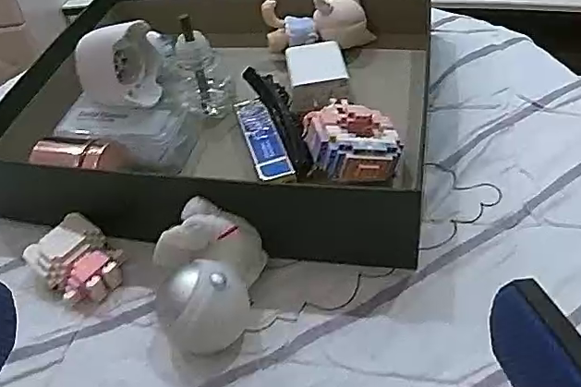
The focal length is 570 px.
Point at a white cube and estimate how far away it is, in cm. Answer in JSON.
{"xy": [318, 67], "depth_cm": 38.3}
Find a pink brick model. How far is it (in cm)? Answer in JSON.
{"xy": [354, 142], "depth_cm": 30.7}
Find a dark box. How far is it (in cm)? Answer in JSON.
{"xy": [313, 222], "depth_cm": 27.0}
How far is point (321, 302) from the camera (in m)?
0.27
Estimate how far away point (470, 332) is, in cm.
23.6
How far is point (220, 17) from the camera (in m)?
0.47
